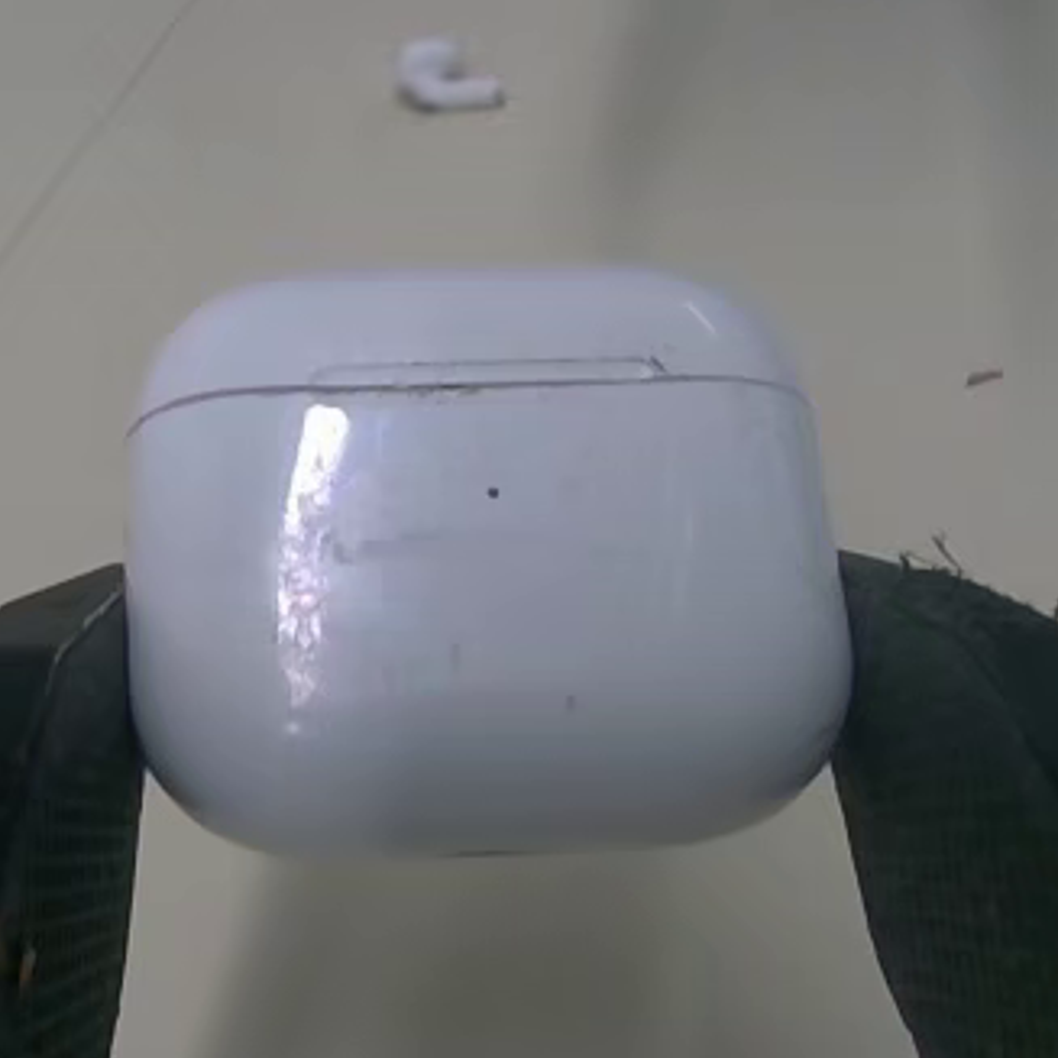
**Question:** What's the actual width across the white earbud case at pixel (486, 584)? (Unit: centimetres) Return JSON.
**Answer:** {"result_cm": 4.9}

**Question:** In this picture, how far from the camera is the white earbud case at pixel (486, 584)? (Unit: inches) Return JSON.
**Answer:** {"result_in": 3.2}

